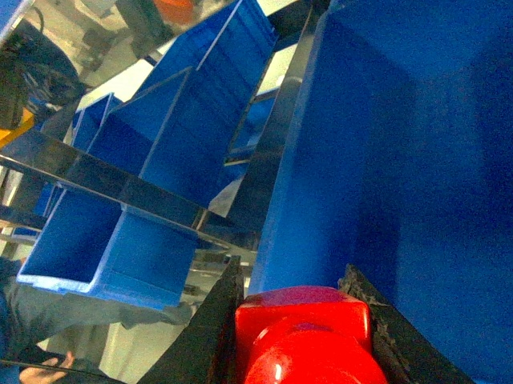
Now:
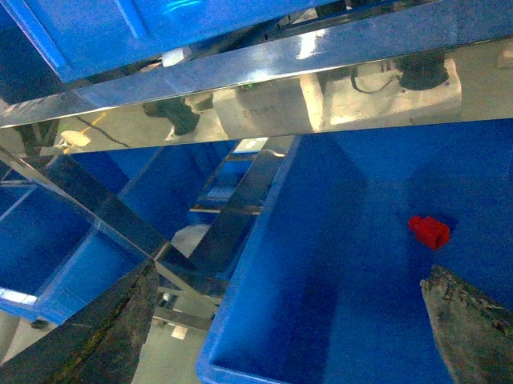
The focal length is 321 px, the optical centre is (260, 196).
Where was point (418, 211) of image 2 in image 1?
[491, 103]
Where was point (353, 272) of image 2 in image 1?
[415, 196]
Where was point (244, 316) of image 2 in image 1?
[285, 275]
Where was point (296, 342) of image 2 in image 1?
hidden
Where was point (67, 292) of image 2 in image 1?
[115, 273]
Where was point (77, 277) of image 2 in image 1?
[120, 257]
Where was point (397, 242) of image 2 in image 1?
[467, 149]
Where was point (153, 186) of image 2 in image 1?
[174, 149]
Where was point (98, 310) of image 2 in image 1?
on the gripper
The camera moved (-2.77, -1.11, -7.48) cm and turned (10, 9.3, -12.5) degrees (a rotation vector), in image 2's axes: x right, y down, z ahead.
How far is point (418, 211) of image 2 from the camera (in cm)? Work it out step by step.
Same point in image 1: (491, 103)
Lens distortion: small
With the camera's turn undone = (491, 103) rotated by (-10, -9.3, 12.5) degrees = (423, 207)
Shift in x = 423 - 418 = 5 px, too small to triangulate
Depth by eye ≈ 56.5 cm
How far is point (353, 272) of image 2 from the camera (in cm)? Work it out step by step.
Same point in image 1: (415, 196)
Lens distortion: small
With the camera's turn undone = (415, 196) rotated by (-10, -9.3, 12.5) degrees = (349, 278)
Shift in y = 278 - 272 = 6 px, too small to triangulate
Depth by eye ≈ 51.9 cm
